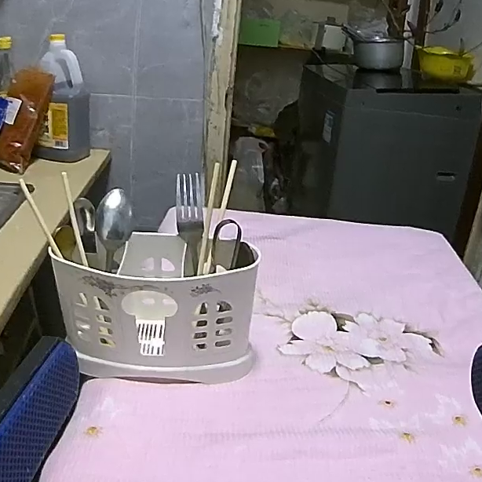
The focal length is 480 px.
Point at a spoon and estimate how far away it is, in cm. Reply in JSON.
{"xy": [115, 222], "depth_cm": 44.5}
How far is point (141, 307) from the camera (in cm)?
39.4
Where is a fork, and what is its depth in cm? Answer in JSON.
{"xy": [185, 222], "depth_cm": 44.5}
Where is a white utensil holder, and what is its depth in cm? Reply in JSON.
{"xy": [155, 325], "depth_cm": 40.4}
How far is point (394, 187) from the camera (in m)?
1.53
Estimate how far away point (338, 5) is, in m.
2.21
